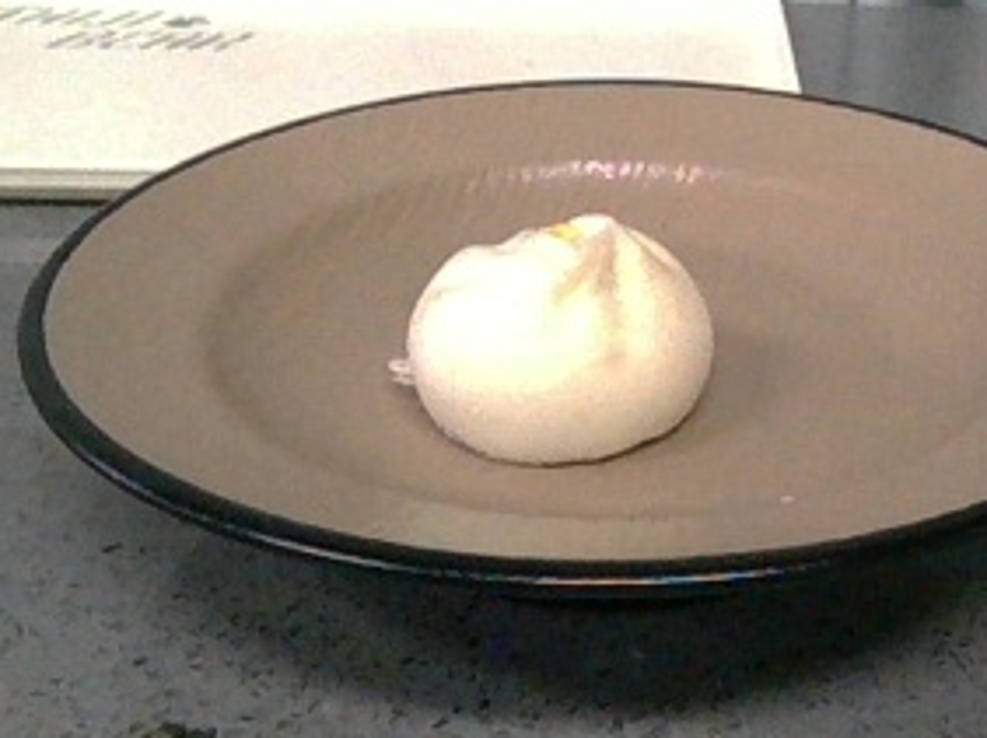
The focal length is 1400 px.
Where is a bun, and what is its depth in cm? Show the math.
Pixel: (561, 337)
Edges: (414, 389), (706, 303)
Size in the image = sqrt((706 - 414)^2 + (389 - 303)^2) = 304 px
Actual size ≈ 5.7 cm
Depth = focal length * actual size / size in the image = 1400 * 5.7 / 304 = 26.2 cm
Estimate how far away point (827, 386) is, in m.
0.300
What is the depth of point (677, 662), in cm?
25.0
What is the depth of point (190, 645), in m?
0.254
